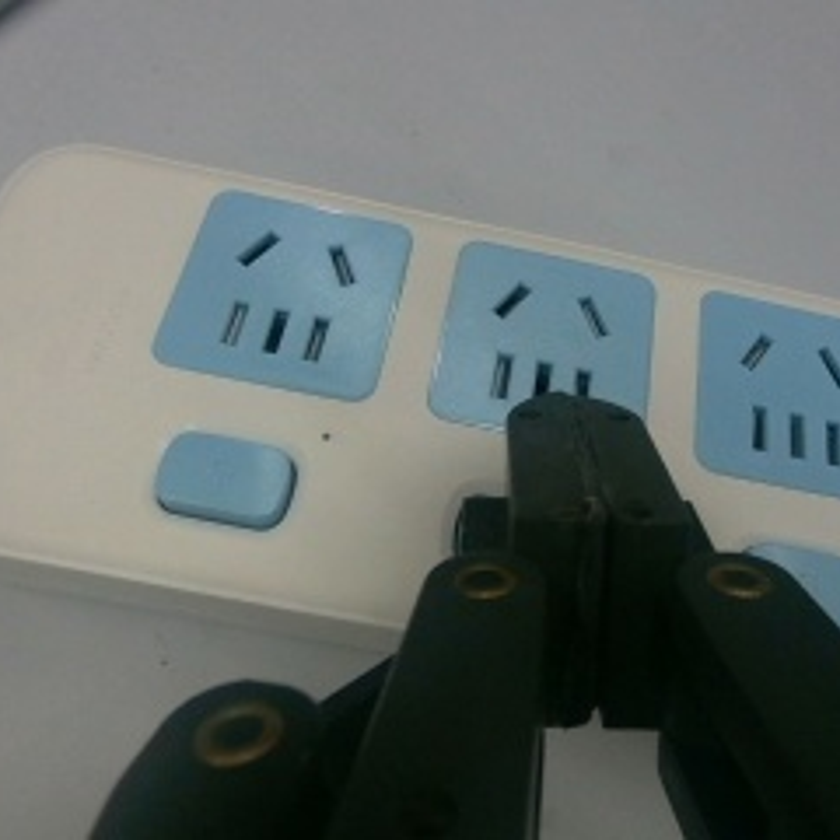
will need to grip the blue switch near (225, 481), how wide is it
11 mm

What's the depth to the blue switch near (225, 481)?
105 mm

The blue switch near (225, 481): how long?
18 mm

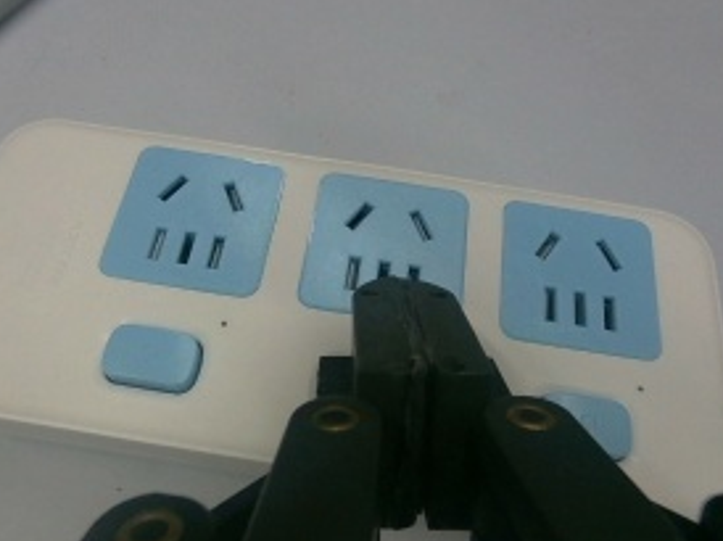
What's the depth to the blue switch near (151, 354)?
110 mm

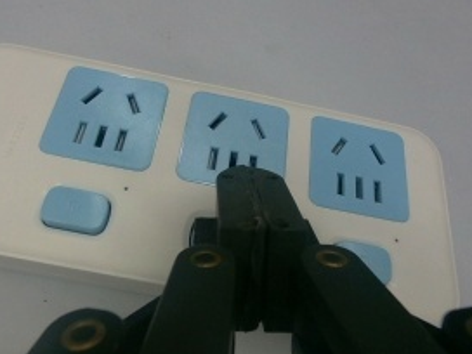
What's the depth to the blue switch near (77, 209)?
105 mm

